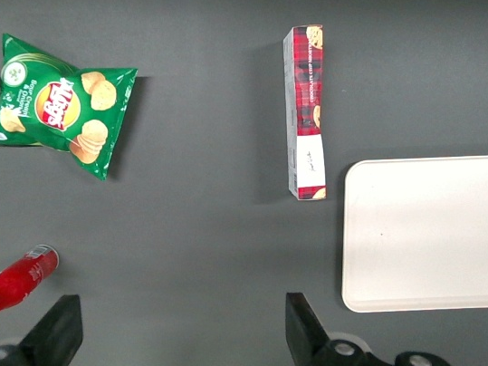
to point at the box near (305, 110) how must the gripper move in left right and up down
right by 14.9 cm, up by 9.6 cm

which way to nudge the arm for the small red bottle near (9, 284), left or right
left

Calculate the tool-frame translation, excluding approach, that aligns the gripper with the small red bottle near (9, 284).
left by 24.7 cm, down by 13.2 cm

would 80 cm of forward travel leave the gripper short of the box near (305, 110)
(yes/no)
no

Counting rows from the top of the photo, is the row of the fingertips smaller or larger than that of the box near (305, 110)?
larger

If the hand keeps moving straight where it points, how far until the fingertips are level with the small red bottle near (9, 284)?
28.2 cm

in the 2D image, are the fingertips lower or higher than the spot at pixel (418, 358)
higher

